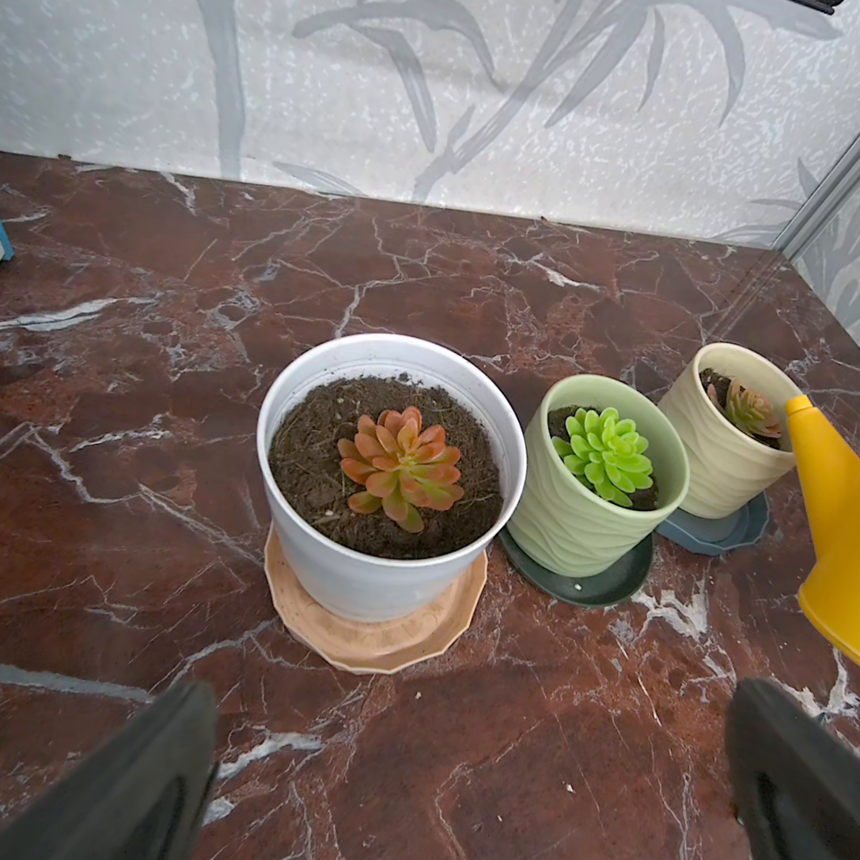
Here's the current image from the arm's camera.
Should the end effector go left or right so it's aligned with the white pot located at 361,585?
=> Left.
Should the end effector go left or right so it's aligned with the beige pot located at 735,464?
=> Right.
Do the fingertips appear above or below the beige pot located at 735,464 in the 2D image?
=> Below.
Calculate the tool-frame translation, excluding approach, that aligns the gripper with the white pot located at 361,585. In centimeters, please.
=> Left by 4.6 centimeters, down by 8.3 centimeters.
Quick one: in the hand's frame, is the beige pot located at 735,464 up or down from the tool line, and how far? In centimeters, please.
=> Down by 11.7 centimeters.
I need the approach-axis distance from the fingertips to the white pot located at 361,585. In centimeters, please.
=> 11.4 centimeters.
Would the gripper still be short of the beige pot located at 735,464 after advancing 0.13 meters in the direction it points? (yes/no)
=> Yes.
